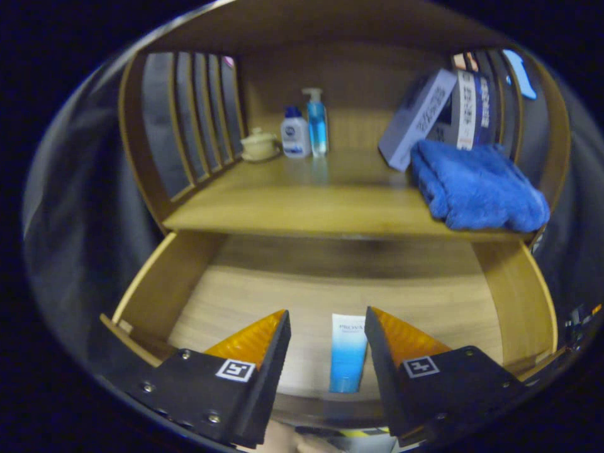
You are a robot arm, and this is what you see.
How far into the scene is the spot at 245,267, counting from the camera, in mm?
330 mm
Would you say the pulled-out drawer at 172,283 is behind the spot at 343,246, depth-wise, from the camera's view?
Nope
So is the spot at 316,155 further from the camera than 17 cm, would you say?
Yep
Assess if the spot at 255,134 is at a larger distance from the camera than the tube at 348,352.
Yep
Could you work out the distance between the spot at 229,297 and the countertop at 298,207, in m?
0.185 m
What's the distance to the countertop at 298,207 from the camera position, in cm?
24.8 cm
